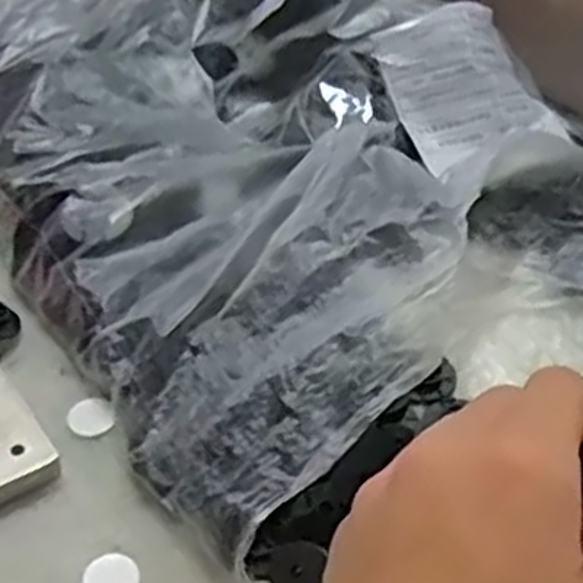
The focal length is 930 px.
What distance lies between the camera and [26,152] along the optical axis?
387 millimetres

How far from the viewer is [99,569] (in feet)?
0.920

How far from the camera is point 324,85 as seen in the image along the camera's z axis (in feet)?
1.375

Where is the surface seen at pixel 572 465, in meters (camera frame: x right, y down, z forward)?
(0.065, 0.040, 0.212)

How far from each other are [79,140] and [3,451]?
0.473ft

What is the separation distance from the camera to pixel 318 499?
29.4 cm

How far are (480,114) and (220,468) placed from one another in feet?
0.704

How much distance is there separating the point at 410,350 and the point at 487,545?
106mm

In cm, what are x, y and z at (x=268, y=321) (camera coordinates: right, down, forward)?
(-0.8, 1.0, 32.3)

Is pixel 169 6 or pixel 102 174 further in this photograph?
pixel 169 6

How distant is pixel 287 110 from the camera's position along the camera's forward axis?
16.81 inches

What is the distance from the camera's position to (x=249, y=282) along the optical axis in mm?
335

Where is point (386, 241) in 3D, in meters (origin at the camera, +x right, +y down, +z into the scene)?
(0.034, -0.018, 0.330)

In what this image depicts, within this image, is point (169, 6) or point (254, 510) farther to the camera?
point (169, 6)

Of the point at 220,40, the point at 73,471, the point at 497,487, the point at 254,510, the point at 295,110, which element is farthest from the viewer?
the point at 220,40

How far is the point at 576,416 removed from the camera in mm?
227

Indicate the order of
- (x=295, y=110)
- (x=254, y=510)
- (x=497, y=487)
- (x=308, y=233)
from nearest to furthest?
(x=497, y=487)
(x=254, y=510)
(x=308, y=233)
(x=295, y=110)

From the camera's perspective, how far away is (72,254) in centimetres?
35.2

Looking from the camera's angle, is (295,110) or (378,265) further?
(295,110)

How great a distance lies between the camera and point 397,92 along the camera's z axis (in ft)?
1.349

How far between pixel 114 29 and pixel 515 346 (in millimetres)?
237

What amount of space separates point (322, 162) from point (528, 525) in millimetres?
211

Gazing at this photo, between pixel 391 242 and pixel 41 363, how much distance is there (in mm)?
135
